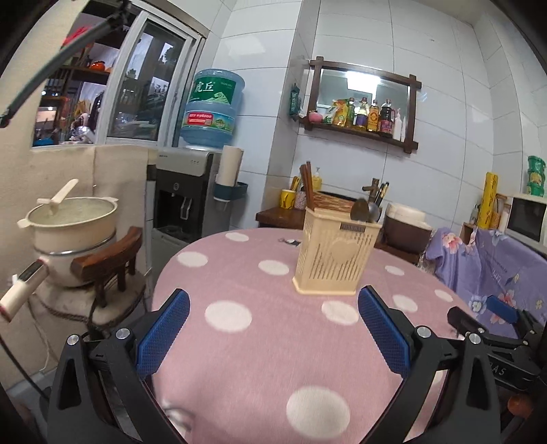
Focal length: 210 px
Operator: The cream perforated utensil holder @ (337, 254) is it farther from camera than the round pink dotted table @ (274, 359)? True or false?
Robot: true
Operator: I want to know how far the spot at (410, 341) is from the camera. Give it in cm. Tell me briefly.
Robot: From the lens, the spot at (410, 341) is about 5.9cm away.
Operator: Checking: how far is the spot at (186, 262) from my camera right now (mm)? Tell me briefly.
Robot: The spot at (186, 262) is at a depth of 418mm.
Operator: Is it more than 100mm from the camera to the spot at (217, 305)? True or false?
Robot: true
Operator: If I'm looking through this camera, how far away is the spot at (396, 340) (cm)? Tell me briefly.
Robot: The camera is separated from the spot at (396, 340) by 6.4cm.
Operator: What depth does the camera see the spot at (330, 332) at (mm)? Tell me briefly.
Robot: Measured from the camera, the spot at (330, 332) is 287mm away.
